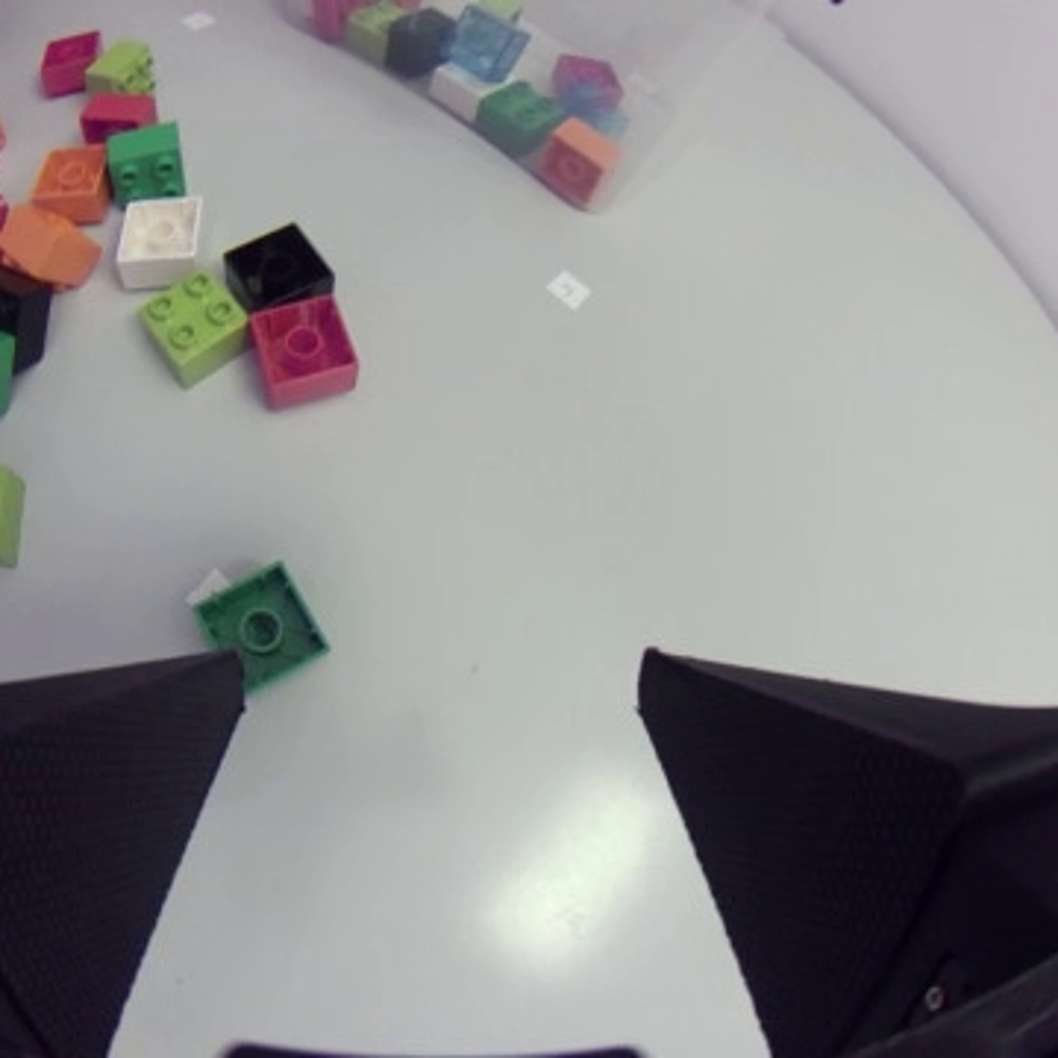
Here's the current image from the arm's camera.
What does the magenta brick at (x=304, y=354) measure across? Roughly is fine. 3 cm.
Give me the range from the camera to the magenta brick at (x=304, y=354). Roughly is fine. 24 cm.
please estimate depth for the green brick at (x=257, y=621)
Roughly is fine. 20 cm.
